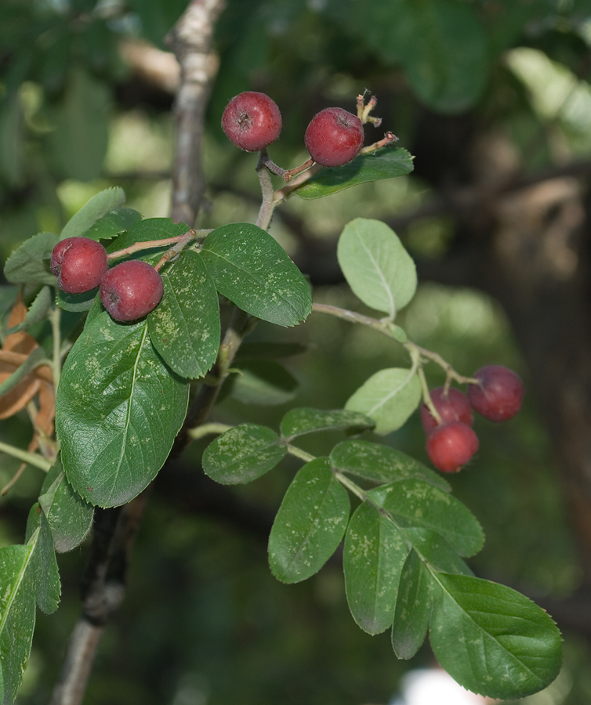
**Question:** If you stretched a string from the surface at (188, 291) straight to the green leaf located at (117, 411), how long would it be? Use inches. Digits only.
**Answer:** 1.1

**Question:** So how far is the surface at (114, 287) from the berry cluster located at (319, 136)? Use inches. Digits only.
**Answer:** 1.9

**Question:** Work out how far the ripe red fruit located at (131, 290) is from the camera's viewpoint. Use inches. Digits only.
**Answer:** 8.2

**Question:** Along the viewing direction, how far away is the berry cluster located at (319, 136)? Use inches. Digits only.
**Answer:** 8.6

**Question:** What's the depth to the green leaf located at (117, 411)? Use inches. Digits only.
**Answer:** 8.6

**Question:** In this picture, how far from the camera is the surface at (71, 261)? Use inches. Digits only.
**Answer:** 8.6

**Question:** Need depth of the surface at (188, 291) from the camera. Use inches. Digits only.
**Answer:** 8.6

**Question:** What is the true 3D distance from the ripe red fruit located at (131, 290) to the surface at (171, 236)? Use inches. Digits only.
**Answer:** 0.8

